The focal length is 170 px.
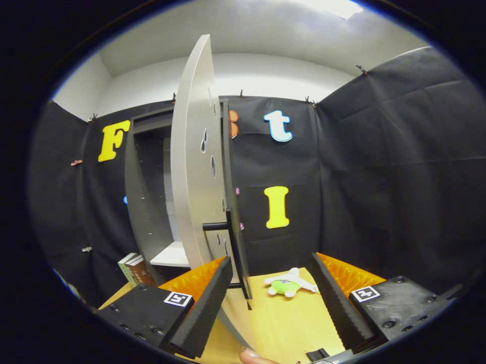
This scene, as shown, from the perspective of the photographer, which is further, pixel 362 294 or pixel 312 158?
pixel 312 158

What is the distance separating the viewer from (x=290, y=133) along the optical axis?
46.29 inches

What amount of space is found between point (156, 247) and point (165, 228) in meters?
0.136

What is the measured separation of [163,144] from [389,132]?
1165 mm

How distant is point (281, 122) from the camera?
1.160 metres

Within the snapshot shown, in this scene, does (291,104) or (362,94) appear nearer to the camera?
(362,94)

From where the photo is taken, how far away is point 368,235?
71.9cm

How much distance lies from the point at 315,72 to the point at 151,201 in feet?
6.538

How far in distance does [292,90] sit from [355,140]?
2.698 ft

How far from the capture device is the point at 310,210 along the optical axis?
1.131 meters

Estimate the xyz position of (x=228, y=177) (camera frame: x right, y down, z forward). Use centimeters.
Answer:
(-4.1, -1.6, 48.1)

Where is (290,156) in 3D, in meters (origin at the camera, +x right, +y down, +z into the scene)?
(0.338, -0.216, 1.156)

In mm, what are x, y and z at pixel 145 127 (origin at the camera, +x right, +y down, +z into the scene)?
(-392, -244, 540)

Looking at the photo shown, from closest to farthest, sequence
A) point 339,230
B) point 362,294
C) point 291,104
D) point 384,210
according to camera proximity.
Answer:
1. point 362,294
2. point 384,210
3. point 339,230
4. point 291,104

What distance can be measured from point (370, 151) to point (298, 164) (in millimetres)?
536

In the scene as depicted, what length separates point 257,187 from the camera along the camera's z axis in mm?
1107

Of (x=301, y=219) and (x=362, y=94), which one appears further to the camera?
(x=301, y=219)

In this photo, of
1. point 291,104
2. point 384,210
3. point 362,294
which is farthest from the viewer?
point 291,104

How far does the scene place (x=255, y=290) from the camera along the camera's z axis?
626 mm

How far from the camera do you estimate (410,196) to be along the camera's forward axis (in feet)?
1.488

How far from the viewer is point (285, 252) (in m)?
1.087

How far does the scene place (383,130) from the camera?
0.577 m

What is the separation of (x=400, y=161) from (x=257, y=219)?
3.115 ft
